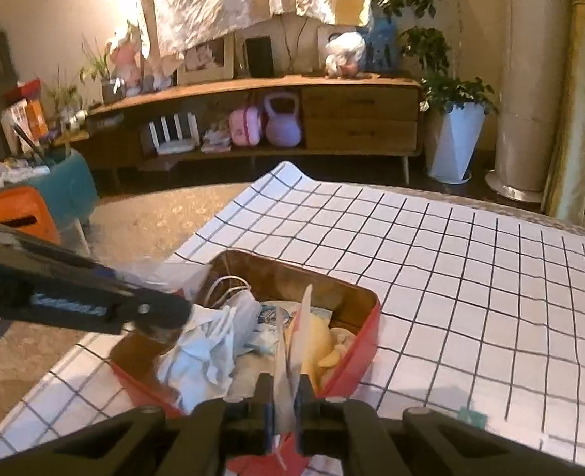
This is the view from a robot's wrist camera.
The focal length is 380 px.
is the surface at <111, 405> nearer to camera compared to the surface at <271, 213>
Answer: yes
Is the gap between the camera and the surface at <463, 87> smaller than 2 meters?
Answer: yes
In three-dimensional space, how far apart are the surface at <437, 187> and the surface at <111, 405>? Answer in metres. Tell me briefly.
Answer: About 1.70 meters.
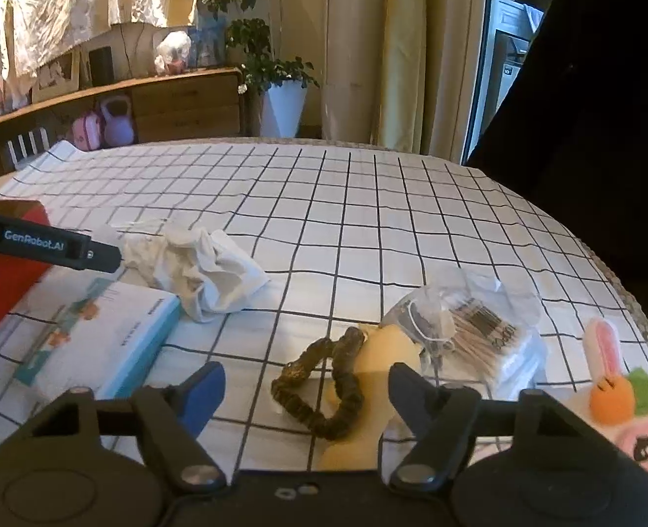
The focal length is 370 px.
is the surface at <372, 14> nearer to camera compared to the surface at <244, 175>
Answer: no
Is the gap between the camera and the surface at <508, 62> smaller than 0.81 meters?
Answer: no
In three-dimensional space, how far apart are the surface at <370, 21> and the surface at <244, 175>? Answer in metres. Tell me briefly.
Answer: About 1.34 meters.
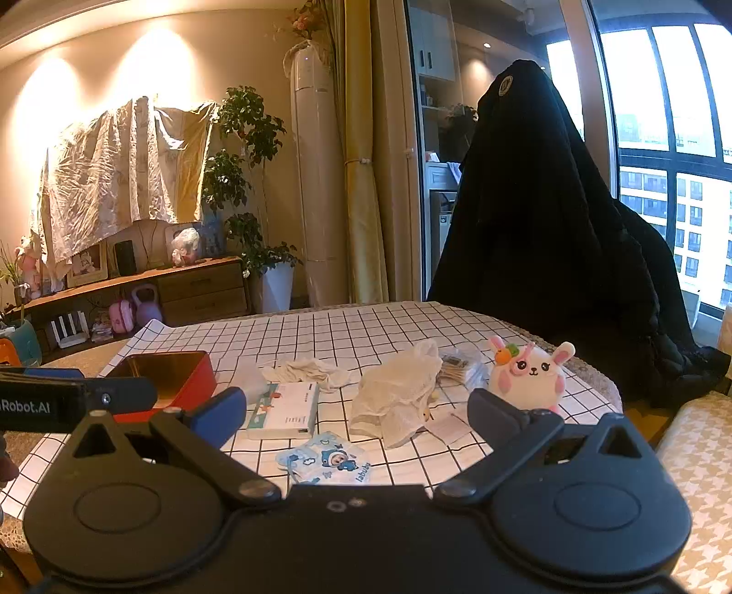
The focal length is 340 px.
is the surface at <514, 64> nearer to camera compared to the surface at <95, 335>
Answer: yes
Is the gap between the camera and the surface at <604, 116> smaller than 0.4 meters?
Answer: no
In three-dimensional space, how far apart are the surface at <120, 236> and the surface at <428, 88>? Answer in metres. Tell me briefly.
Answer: About 2.39 meters.
